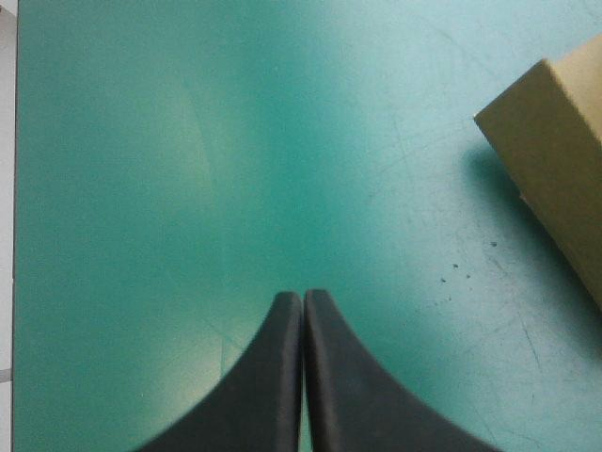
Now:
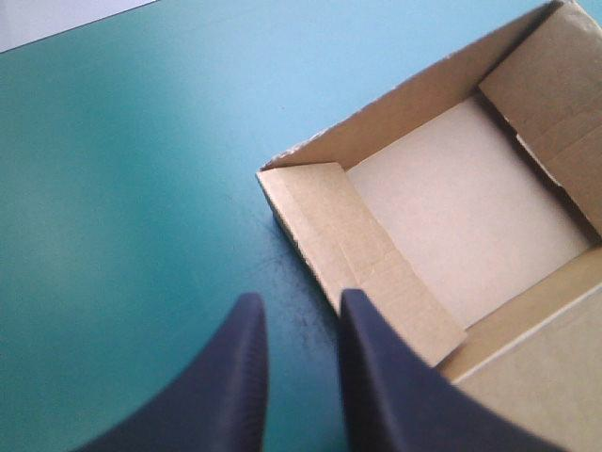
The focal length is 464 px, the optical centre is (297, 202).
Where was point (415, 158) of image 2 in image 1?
out of view
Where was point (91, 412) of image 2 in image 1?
[266, 237]
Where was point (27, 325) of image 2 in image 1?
[210, 142]
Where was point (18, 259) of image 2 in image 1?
[206, 76]
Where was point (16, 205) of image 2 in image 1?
[209, 20]
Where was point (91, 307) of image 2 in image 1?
[275, 133]
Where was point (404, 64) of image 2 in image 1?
out of view
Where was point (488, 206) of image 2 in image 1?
out of view
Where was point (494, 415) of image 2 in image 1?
on the gripper
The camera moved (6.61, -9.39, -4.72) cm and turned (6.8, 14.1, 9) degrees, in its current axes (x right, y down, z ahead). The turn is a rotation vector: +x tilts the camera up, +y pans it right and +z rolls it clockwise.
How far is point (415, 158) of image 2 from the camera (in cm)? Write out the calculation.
Same point in image 1: out of view, so can't triangulate
Estimated depth: about 41.3 cm
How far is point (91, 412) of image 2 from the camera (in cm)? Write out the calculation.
Same point in image 1: (266, 237)
Lens distortion: small
Corrected for the turn = (266, 237) rotated by (-6.8, -14.1, -9) degrees = (157, 310)
Shift in y = 310 - 412 = -102 px
Pixels from centre = 310 - 202 = 108 px
Depth = (focal length * move down - pixels from centre * move ahead) / shift = (464 * (-9.39) - 108 * (-4.72)) / (-102) = (-4356.96 - (-509.76)) / (-102) = -3847.2 / (-102) = 37.7 cm
